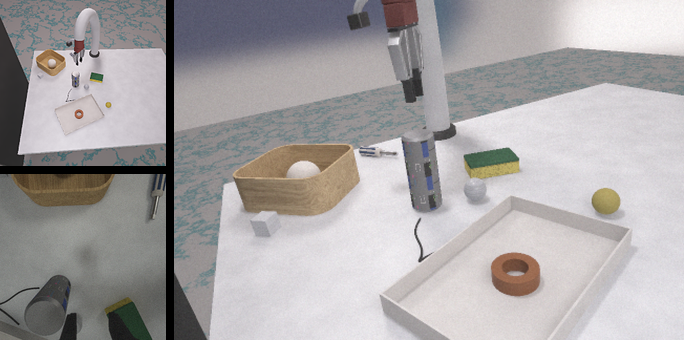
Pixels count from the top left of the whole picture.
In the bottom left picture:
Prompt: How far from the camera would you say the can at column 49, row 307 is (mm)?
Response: That's 166 mm.

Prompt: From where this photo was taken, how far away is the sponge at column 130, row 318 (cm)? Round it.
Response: Roughly 28 cm.

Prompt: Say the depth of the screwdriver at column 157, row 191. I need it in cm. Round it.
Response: About 27 cm from the camera.

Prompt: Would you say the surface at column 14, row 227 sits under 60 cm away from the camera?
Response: Yes

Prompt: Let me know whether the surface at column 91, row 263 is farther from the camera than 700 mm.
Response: No

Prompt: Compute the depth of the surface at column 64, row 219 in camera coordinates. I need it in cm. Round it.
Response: I'd say 29 cm.

